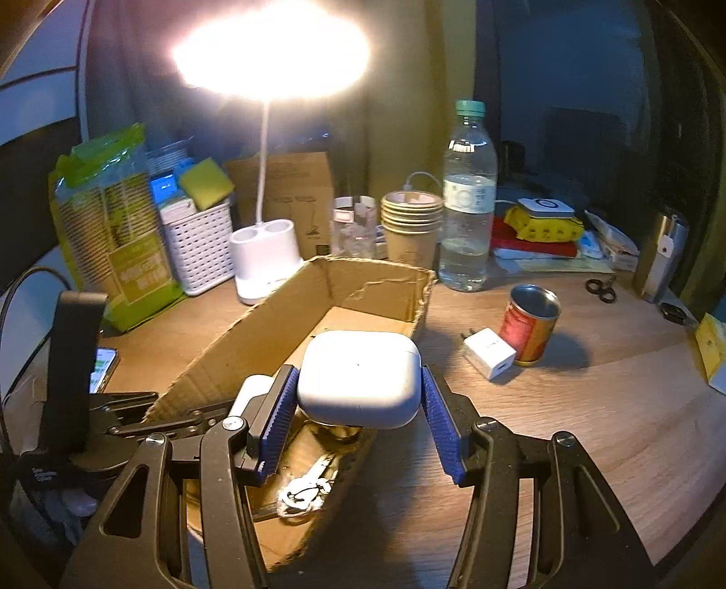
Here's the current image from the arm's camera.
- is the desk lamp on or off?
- The lamp is on and shining brightly.
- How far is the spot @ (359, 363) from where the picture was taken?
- Somewhere near 110 millimeters.
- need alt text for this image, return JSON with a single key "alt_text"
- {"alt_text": "A gripper holds a small white rounded case above a desk cluttered with everyday items."}
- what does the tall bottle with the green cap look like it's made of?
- It looks like clear plastic.
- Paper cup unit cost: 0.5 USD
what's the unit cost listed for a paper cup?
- The listed unit cost is 0.5 USD per paper cup.
